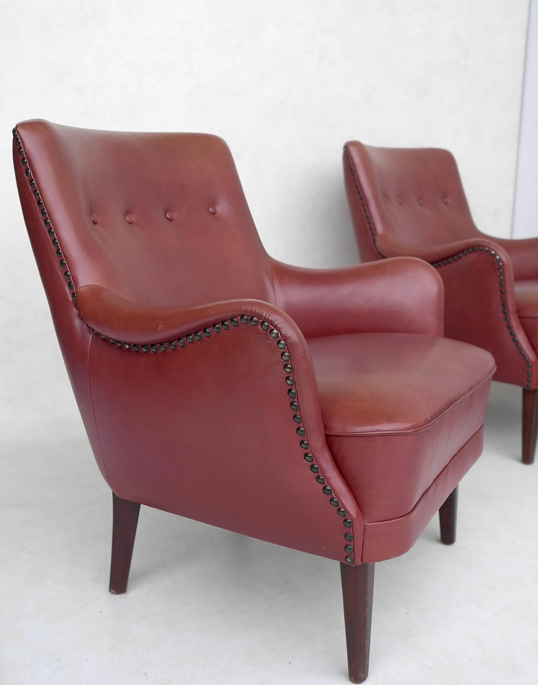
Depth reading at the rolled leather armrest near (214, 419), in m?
1.43
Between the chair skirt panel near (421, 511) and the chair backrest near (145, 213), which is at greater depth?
chair backrest
